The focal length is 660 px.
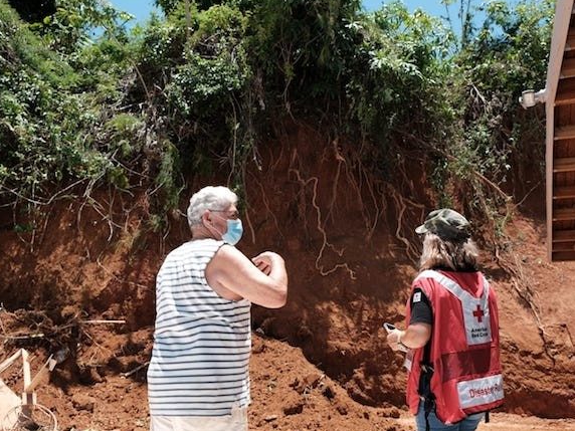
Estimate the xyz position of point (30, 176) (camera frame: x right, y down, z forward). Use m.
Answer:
(-3.75, -0.57, 9.74)

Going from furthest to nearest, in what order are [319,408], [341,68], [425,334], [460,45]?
[460,45], [341,68], [319,408], [425,334]

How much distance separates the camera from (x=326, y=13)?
995 cm

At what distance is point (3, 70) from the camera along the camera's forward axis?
10101 mm

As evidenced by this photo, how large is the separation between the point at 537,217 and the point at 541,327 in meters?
2.50

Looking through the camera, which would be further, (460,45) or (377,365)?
(460,45)

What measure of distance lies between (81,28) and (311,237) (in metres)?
5.66

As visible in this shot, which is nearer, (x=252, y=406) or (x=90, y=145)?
(x=252, y=406)

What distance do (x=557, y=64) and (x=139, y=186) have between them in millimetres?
7011

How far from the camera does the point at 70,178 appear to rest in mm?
10243

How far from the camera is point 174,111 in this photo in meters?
10.2

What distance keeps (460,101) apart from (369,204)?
2724mm

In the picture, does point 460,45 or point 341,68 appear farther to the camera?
point 460,45

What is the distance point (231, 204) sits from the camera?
327cm

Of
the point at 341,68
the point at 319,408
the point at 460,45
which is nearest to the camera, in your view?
the point at 319,408

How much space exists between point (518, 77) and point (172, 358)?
10.5 meters

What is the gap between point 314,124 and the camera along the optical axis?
428 inches

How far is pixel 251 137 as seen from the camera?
32.8ft

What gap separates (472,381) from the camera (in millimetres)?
3156

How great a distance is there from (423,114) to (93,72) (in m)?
5.52

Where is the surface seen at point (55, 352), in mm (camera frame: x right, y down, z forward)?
(-3021, 1782, 8691)

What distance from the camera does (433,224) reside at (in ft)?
11.2

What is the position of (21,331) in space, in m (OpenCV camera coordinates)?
(-3.49, 1.52, 8.77)
